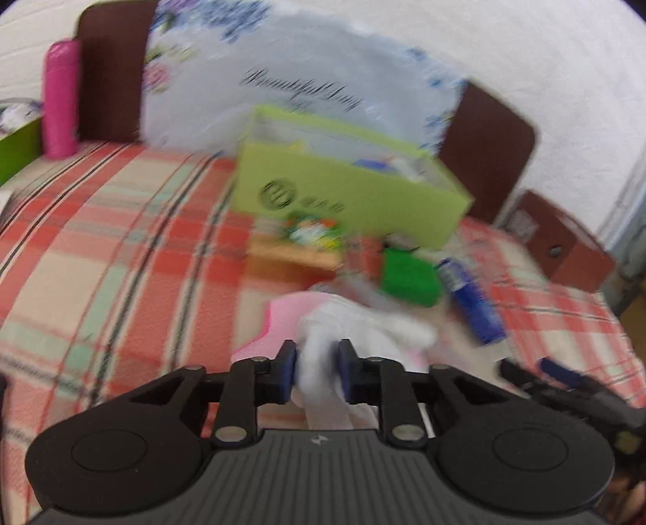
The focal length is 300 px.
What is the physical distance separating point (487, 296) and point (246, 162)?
345mm

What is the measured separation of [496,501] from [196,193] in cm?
36.9

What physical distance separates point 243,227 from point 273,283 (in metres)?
0.080

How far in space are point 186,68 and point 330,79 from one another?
21.1cm

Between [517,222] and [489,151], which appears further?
[517,222]

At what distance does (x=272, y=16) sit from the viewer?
29.4 cm

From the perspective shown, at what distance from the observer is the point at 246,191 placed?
30.4 centimetres

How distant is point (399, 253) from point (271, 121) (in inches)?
10.28

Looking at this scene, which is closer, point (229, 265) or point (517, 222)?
point (229, 265)

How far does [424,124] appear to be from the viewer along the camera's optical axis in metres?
0.419

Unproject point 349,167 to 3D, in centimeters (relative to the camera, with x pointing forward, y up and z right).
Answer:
(29.3, 10.8, 3.1)

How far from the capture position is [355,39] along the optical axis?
0.326 m

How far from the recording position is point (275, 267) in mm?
257

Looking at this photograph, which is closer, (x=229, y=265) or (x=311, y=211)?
(x=229, y=265)

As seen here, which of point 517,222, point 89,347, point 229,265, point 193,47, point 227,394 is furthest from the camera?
point 517,222

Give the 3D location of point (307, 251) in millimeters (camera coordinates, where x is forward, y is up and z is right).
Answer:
(264, 19, -10)

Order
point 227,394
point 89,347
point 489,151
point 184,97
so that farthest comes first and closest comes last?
point 489,151 → point 184,97 → point 89,347 → point 227,394

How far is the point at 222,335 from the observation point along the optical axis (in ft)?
0.703

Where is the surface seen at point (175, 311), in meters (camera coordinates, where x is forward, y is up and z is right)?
(0.215, -0.030, -0.112)

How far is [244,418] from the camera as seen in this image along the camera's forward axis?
0.066 meters

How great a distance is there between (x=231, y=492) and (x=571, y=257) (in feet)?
2.034

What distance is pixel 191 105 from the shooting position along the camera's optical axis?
1.212 ft

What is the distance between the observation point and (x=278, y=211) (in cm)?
32.5
